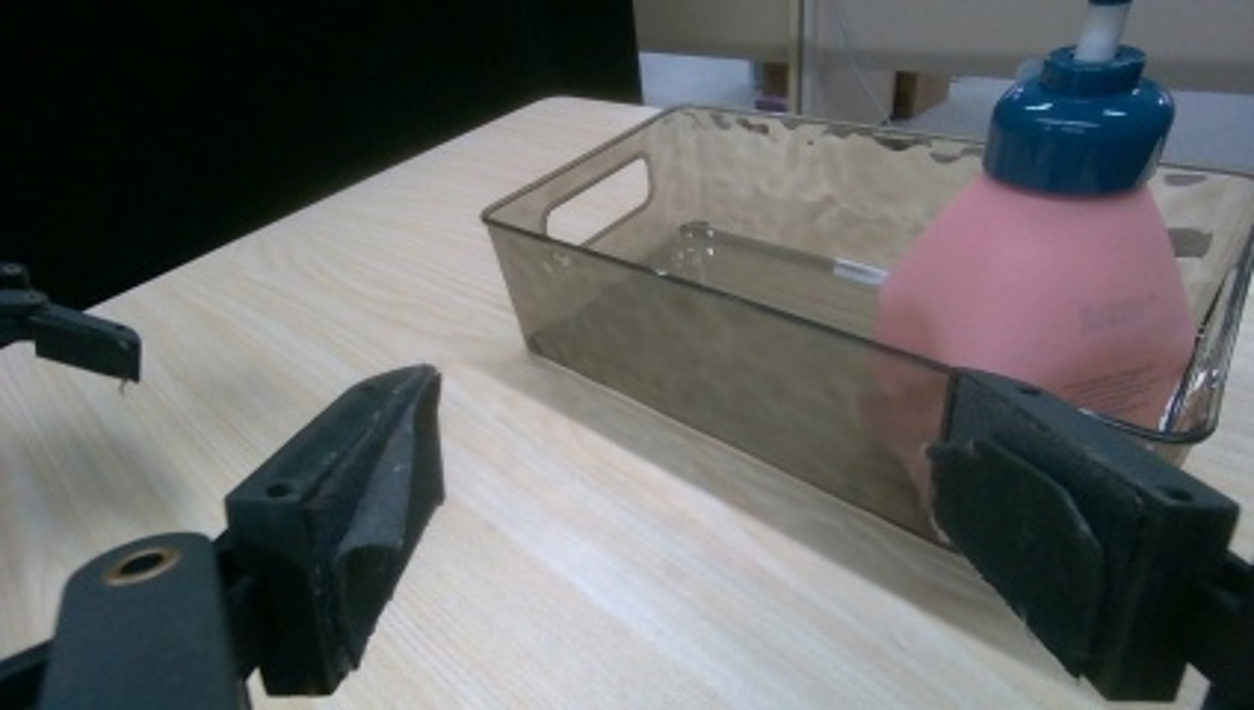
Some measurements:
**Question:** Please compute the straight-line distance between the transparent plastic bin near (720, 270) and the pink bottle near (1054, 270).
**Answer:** 0.218 meters.

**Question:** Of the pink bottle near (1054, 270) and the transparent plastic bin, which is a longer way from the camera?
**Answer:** The transparent plastic bin.

